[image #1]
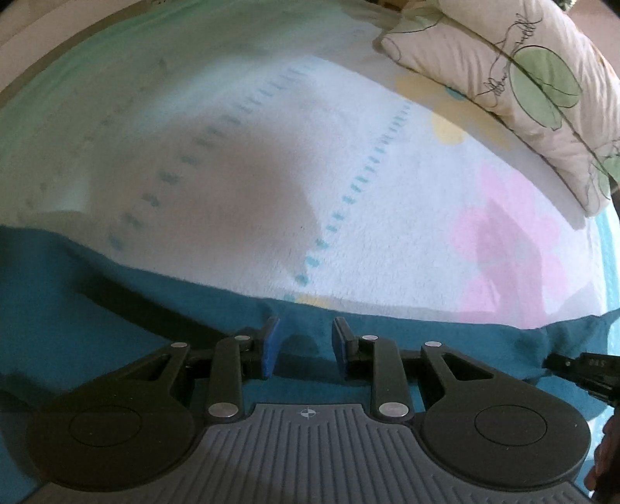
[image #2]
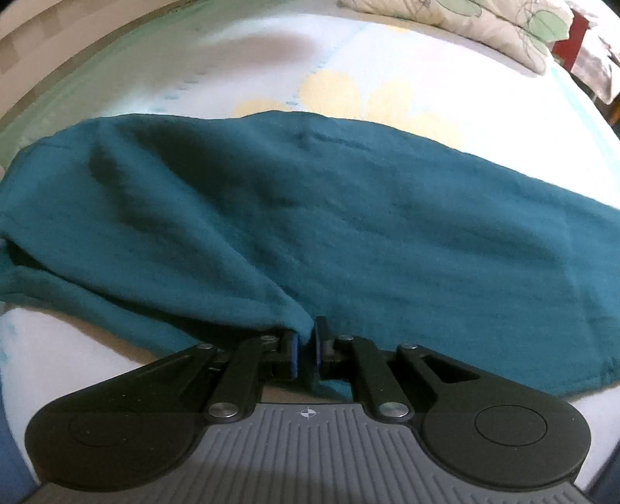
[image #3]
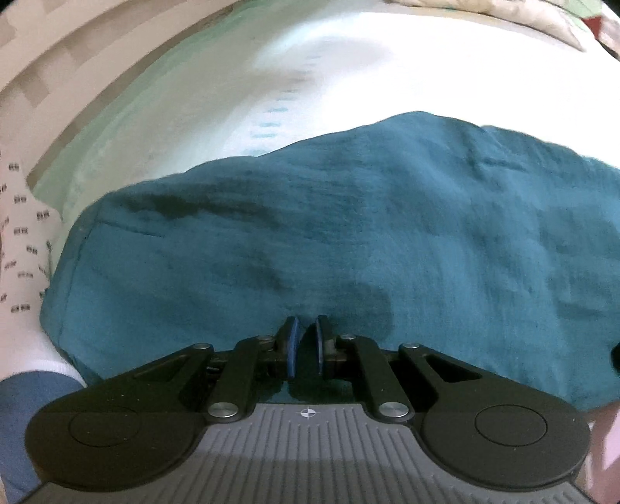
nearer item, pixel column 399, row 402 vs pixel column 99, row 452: pixel column 99, row 452
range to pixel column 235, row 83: 335 millimetres
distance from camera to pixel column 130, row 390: 63 millimetres
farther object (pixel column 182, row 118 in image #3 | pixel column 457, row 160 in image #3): pixel column 182, row 118 in image #3
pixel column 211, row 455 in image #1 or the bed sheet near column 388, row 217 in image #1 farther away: the bed sheet near column 388, row 217 in image #1
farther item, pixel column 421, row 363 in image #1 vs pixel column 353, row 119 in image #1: pixel column 353, row 119 in image #1
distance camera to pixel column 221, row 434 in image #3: 54 millimetres
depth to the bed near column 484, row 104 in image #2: 327 millimetres
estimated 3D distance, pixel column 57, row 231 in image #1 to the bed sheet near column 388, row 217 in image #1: 323 millimetres
